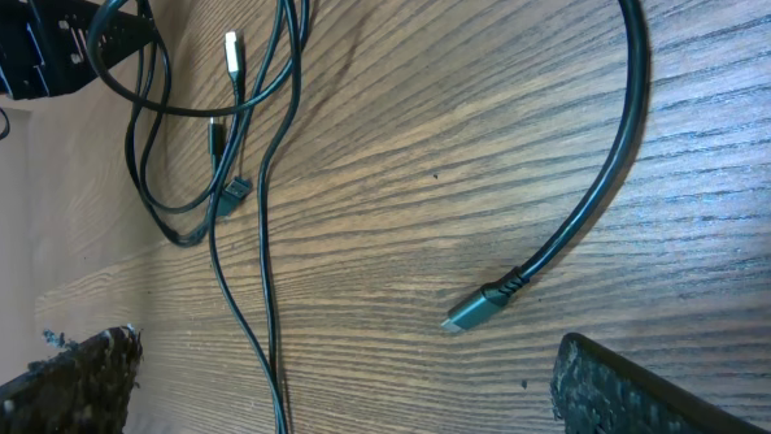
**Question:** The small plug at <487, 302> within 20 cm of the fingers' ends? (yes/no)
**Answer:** Yes.

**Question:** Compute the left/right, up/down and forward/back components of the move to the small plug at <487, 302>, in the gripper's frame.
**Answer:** Right by 5.2 cm, down by 3.2 cm, forward by 5.9 cm.

